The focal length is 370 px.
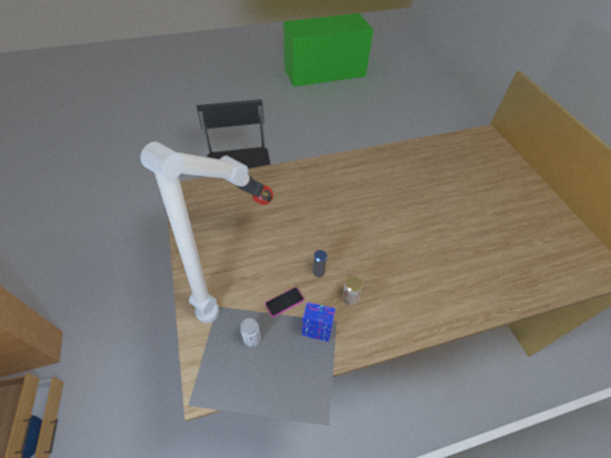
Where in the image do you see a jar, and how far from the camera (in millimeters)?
(250, 332), 1228 millimeters

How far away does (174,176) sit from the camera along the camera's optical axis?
84.3cm

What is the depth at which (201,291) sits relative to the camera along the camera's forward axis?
48.50 inches

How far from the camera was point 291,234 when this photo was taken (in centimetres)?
163.2

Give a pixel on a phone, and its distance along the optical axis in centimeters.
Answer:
[284,301], 142.4 centimeters

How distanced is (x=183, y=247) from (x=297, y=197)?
809 mm

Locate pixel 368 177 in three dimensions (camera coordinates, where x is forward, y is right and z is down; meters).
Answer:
(1.854, 0.316, -0.258)

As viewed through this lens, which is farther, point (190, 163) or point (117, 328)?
point (117, 328)

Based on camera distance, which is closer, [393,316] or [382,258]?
[393,316]

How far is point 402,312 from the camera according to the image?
1418 millimetres

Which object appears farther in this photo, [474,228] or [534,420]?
[474,228]

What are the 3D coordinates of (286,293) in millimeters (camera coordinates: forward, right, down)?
(1447, -73, 254)

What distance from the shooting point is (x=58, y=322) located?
2.324 meters

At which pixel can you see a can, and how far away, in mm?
(319, 263), 1413 mm

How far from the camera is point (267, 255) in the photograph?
156.3 cm

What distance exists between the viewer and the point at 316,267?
4.732ft

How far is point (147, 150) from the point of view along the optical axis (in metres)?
0.816

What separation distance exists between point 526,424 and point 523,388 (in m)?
1.303

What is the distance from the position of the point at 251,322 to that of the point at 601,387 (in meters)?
2.218

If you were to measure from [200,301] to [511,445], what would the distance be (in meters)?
1.864
